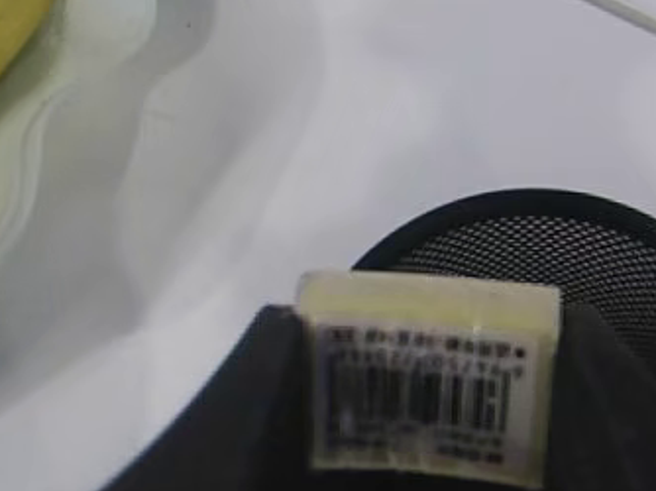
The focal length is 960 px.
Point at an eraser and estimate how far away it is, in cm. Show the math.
Pixel: (431, 376)
Opposite edges: (412, 472), (432, 276)
Size in the image = sqrt((432 - 412)^2 + (472 - 276)^2) = 197 px
Physical size ≈ 2.3 cm
Depth = focal length * physical size / size in the image = 960 * 2.3 / 197 = 11.2 cm
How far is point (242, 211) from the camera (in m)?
0.297
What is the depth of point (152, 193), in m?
0.303
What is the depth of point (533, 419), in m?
0.111
